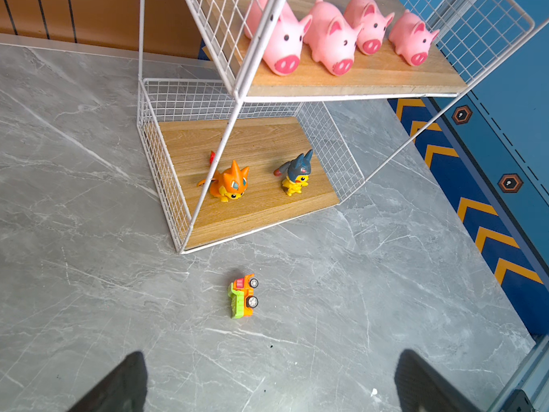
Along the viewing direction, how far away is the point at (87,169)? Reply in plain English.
The depth is 14 inches.

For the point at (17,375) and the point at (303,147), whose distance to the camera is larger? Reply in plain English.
The farther one is the point at (303,147).

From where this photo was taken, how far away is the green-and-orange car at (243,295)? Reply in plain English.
The depth is 13 inches.

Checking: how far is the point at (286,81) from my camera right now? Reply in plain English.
It's about 7 inches away.

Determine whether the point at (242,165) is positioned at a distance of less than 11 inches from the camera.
Nope

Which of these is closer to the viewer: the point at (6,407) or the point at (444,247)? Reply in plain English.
The point at (6,407), I think.

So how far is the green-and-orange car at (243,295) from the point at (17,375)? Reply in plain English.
That's roughly 9 inches.

